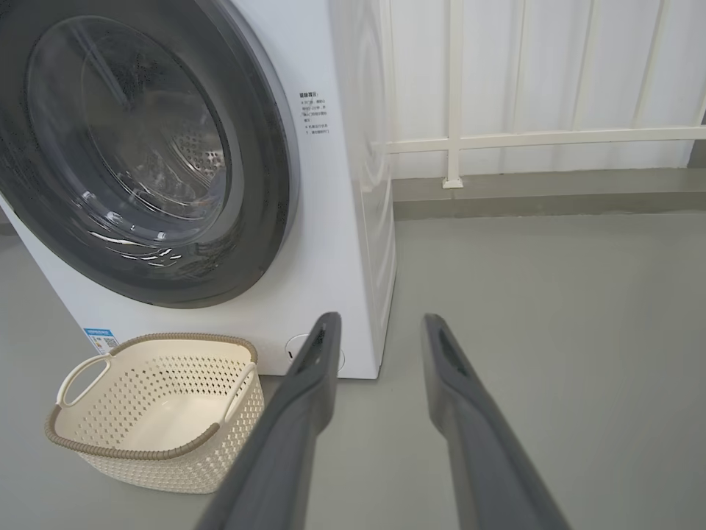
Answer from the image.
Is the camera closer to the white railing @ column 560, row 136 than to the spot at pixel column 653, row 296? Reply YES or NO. NO.
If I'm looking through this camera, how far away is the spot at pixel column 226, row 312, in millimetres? 601 millimetres.
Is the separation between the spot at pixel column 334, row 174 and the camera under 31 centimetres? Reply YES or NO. NO.
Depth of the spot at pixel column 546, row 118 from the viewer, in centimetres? 109.6 centimetres.
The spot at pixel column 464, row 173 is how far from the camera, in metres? 1.269 metres.
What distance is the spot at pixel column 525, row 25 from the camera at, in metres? 0.974 metres.
